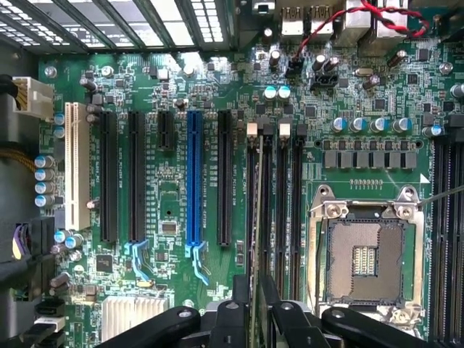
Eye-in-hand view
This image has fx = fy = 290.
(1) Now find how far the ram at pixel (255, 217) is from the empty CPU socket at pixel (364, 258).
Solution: 7.9 centimeters
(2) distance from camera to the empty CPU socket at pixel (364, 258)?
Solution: 19.3 centimeters
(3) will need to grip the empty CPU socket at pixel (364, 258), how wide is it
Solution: 4.9 centimeters
